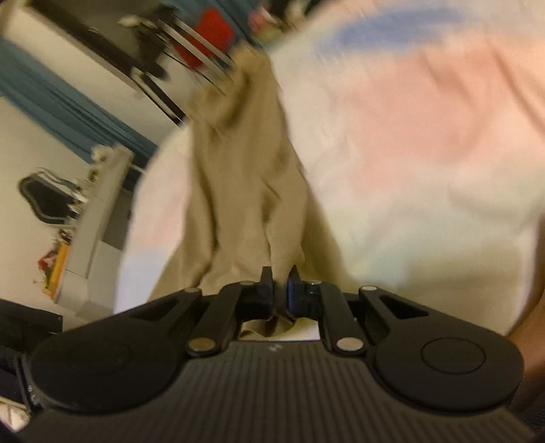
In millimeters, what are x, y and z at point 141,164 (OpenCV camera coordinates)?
(-1184, -442, 1979)

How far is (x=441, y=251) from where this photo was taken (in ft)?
0.508

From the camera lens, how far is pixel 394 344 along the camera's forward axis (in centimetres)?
5.3

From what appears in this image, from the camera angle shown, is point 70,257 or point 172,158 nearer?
point 172,158

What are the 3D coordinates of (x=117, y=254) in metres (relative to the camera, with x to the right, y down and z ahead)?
(-0.976, 0.246, 1.326)

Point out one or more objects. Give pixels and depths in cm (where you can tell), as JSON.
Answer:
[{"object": "black-framed mirror", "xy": [41, 201]}, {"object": "white dresser", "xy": [92, 218], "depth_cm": 128.3}]

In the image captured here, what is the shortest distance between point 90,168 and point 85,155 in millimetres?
269

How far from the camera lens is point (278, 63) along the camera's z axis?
1.612 feet

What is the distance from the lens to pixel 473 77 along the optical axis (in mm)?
177

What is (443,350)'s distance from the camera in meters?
0.047

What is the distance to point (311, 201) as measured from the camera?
25.5cm

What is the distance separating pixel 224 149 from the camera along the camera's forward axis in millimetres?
404

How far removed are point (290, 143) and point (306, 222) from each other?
0.425ft

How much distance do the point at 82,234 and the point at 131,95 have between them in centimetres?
116.0

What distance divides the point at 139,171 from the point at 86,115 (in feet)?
2.381

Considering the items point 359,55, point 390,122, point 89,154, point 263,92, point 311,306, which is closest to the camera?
point 311,306

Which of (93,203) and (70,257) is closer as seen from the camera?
(70,257)

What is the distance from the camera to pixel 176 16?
0.925 m
